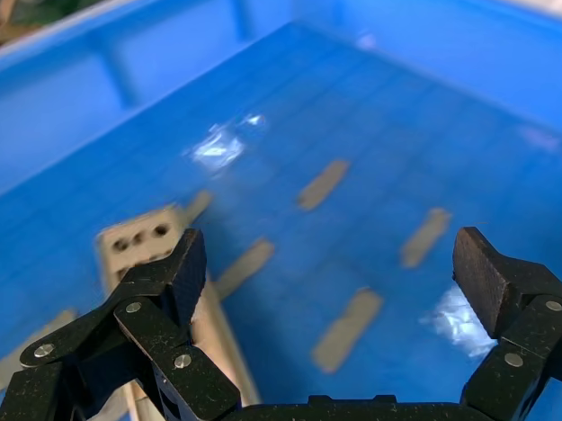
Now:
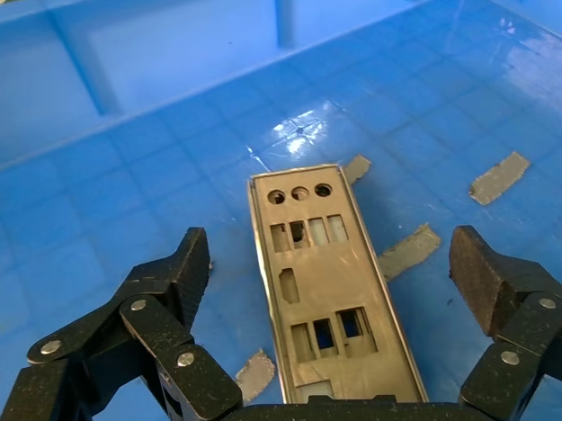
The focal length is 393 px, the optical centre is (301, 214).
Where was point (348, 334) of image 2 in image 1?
hidden
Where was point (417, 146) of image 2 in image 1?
[253, 170]
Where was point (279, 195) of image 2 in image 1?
[123, 244]
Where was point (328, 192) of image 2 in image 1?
[166, 230]
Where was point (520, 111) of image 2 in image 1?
[339, 120]
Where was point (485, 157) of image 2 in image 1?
[310, 168]
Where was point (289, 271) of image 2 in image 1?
hidden
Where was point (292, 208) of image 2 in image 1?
[135, 252]
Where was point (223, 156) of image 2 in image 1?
[81, 216]
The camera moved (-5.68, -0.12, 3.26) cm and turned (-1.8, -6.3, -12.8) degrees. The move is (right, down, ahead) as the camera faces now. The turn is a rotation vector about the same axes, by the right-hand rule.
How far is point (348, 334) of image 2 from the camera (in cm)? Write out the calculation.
In image 1: hidden, so can't triangulate
Depth by eye: about 13.7 cm
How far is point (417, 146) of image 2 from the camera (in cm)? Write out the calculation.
In image 1: (253, 170)
Lens distortion: small
Corrected for the turn = (253, 170) rotated by (1.8, 6.3, 12.8) degrees = (308, 153)
Parallax in x = 308 - 417 = -109 px
Pixels from centre = 308 - 301 = 7 px
Depth = (focal length * move right - pixels from centre * move ahead) / parallax = (393 * (-5.68) - 7 * 3.26) / (-109) = (-2232.24 - 22.82) / (-109) = -2255.06 / (-109) = 20.7 cm
